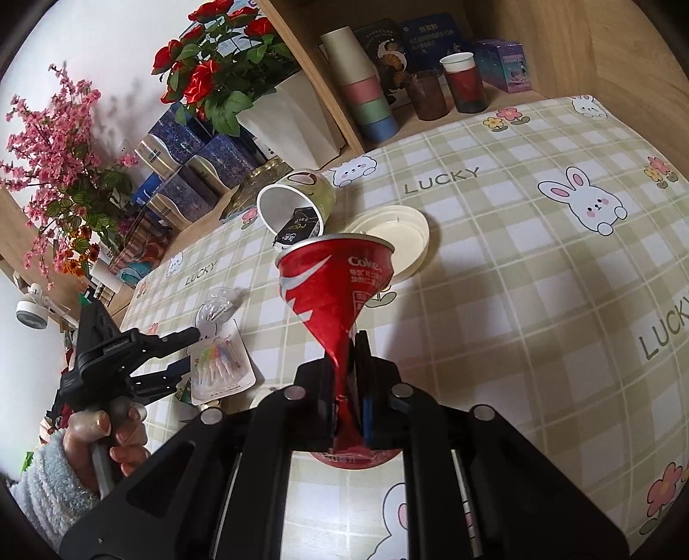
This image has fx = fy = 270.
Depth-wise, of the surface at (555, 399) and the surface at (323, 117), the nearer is the surface at (555, 399).
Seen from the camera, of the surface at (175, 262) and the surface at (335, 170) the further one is the surface at (175, 262).
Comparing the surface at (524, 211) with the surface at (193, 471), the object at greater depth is the surface at (524, 211).
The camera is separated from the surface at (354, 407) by 8.3 cm.
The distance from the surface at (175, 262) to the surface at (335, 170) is 43.2 cm.
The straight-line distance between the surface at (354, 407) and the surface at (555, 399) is 13.5 cm.
